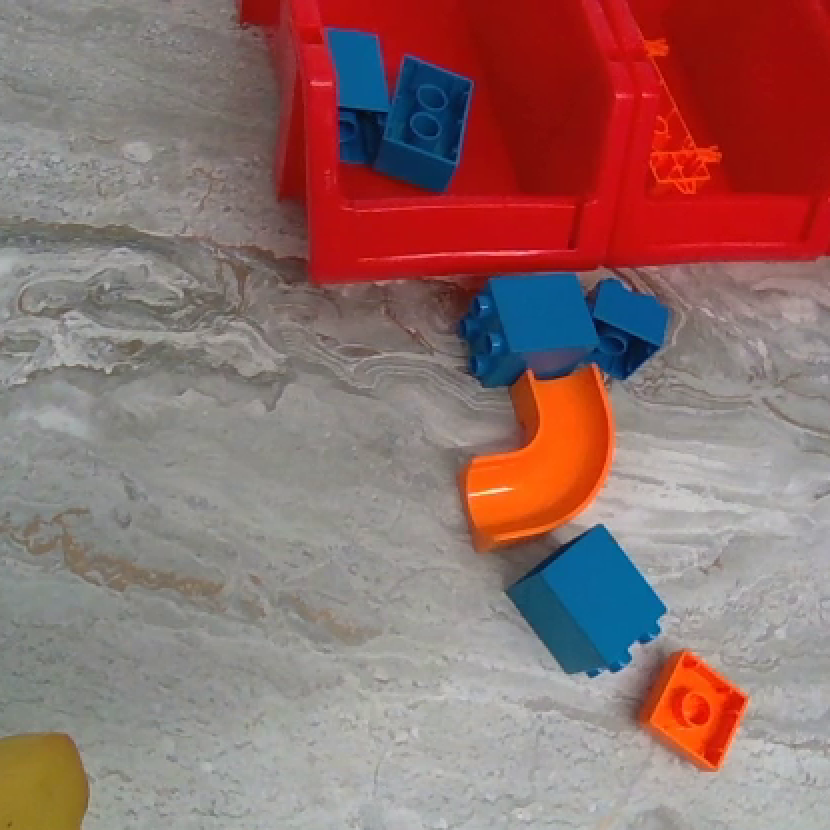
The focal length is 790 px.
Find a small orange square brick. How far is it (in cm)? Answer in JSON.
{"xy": [695, 709], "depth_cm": 28.9}
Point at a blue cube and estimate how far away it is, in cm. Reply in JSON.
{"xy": [529, 321], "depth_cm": 29.2}
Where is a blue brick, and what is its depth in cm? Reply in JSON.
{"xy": [587, 601], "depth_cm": 26.4}
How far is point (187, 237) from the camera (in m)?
0.29
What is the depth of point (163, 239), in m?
0.29
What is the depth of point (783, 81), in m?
0.35
